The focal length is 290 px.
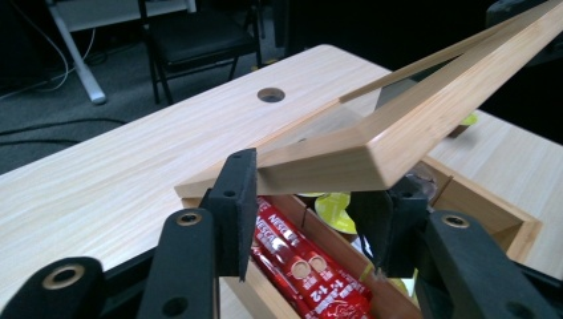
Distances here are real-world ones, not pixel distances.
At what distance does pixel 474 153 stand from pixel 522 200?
8.7 cm

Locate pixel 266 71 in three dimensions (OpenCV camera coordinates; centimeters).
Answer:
(-3.0, -17.7, 57.6)

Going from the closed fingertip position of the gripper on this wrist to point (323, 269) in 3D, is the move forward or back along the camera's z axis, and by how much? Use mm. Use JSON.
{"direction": "forward", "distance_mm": 127}

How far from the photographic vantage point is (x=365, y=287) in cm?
23.4

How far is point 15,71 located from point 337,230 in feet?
6.136

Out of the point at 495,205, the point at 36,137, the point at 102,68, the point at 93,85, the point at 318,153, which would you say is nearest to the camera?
the point at 318,153

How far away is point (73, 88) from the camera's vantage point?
5.394 feet

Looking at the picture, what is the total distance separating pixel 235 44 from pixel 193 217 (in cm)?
120.3

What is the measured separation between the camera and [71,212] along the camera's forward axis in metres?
0.328

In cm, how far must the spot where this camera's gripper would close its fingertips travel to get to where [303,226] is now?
16.7

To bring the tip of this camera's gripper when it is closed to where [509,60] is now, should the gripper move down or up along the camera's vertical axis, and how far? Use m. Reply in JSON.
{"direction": "up", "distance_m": 0.047}

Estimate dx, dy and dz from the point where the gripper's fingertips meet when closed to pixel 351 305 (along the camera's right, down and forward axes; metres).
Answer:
(0.044, 0.104, 0.107)

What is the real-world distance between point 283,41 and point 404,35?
856 millimetres

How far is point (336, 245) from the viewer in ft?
0.794

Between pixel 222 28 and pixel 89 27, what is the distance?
959 mm

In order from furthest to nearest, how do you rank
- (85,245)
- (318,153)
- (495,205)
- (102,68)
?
(102,68), (85,245), (495,205), (318,153)

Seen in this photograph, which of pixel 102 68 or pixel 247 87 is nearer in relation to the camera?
pixel 247 87

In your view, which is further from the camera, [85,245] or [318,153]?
[85,245]

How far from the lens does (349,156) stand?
0.075m

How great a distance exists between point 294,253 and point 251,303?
5.3 centimetres

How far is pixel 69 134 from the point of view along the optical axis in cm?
135.9

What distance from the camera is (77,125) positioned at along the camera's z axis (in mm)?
1408

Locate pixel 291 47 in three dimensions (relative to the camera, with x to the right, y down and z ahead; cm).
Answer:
(5.6, -62.8, 160.9)

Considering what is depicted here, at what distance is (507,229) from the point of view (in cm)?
26.5

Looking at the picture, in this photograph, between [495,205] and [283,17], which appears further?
[283,17]

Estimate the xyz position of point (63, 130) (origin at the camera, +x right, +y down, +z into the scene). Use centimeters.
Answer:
(-105.2, -13.8, 137.7)

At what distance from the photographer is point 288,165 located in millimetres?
97
